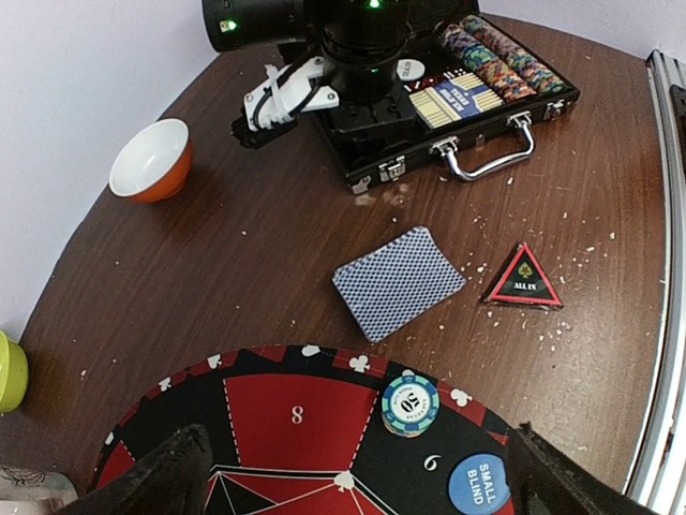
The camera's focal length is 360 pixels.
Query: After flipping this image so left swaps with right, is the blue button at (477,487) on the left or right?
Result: left
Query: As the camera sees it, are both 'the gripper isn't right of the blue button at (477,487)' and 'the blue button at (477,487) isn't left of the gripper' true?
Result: yes
